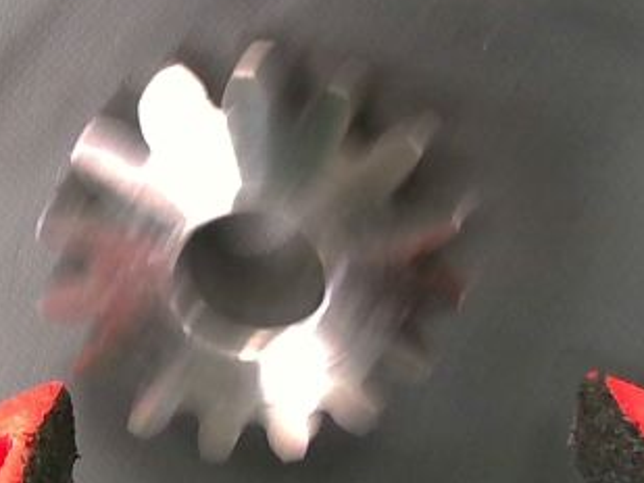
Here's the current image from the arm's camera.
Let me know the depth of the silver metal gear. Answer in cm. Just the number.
9.8

